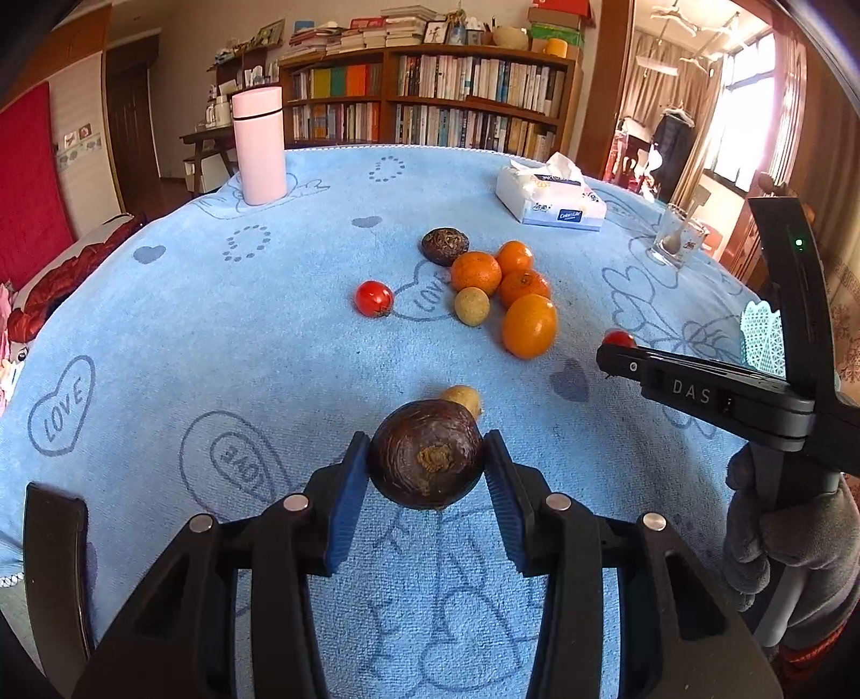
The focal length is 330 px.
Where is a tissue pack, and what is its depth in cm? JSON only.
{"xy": [547, 195], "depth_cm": 33.5}
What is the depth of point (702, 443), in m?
0.176
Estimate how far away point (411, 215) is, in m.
0.338
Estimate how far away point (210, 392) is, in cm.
17.4
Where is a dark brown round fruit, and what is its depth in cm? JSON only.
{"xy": [425, 462], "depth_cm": 10.5}
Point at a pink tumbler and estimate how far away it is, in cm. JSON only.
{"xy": [258, 110], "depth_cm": 27.0}
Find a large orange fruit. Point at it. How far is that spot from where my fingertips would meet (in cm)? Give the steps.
Where the fingertips would meet: at (425, 440), depth ≈ 13.1 cm
Large orange fruit: at (530, 326), depth ≈ 20.2 cm
Ahead = object depth - fingertip depth = 20.2 - 13.1 = 7.1 cm
Right of the fingertips ≈ 6.6 cm
Down from the fingertips ≈ -5.2 cm
Distance = sqrt(ahead^2 + right^2 + down^2) = sqrt(7.1^2 + 6.6^2 + (-5.2)^2) = 11.0 cm
